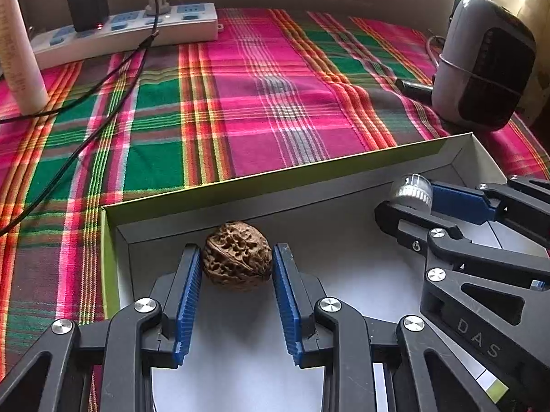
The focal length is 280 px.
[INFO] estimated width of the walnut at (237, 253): 0.029 m
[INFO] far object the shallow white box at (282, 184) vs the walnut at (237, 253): The shallow white box
